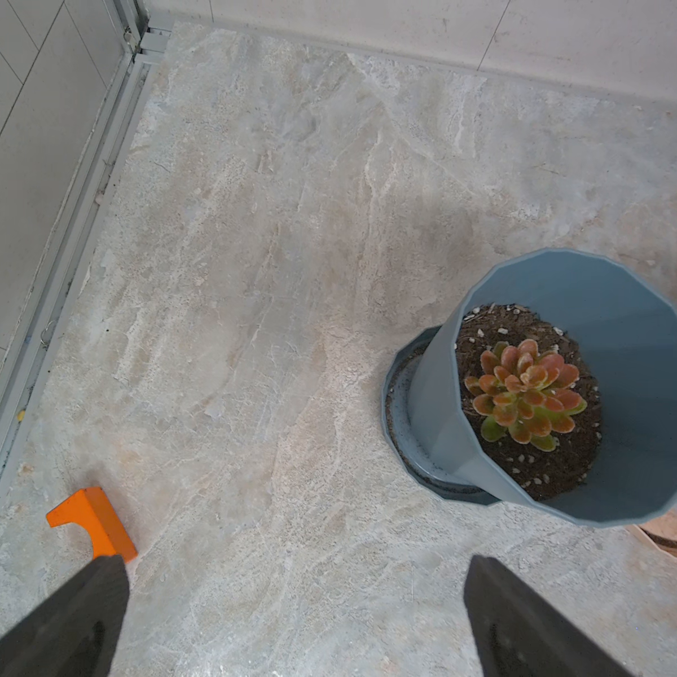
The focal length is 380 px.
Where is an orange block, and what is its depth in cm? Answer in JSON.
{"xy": [87, 511], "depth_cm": 26.4}
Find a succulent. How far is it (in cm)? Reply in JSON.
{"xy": [527, 400], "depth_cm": 22.5}
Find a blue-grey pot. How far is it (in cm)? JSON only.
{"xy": [640, 348], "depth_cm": 22.8}
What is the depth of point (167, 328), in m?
0.330
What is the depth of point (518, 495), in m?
0.187
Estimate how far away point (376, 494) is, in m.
0.301
